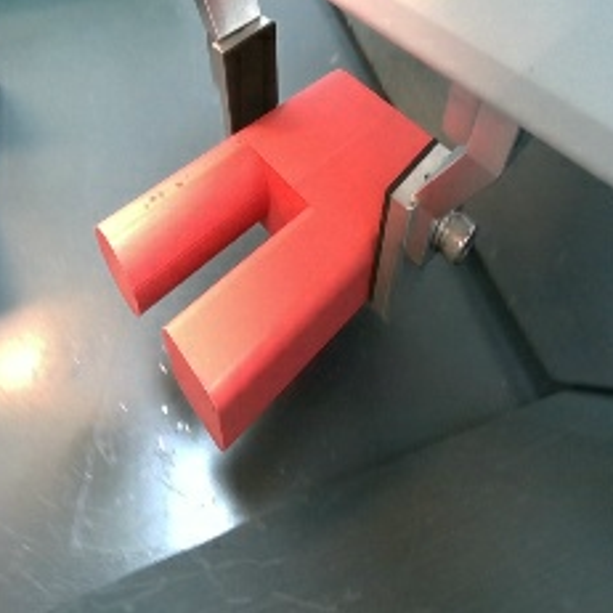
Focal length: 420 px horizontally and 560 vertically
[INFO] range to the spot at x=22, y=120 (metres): 0.214
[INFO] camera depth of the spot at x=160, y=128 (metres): 0.215
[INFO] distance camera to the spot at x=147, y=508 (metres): 0.132
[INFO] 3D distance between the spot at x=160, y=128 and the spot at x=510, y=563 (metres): 0.207
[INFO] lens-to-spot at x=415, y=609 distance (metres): 0.086
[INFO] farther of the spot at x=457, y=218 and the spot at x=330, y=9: spot at x=330, y=9
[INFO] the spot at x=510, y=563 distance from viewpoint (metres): 0.090
